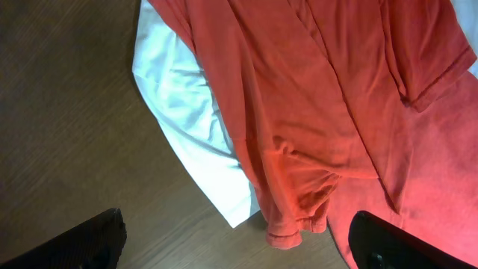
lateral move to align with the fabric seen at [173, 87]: 7.0 centimetres to the left
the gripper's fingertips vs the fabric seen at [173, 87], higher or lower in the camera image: lower
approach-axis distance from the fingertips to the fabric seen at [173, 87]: 18.7 centimetres
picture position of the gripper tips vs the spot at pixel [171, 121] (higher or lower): lower
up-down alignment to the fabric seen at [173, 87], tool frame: 0.8 centimetres up
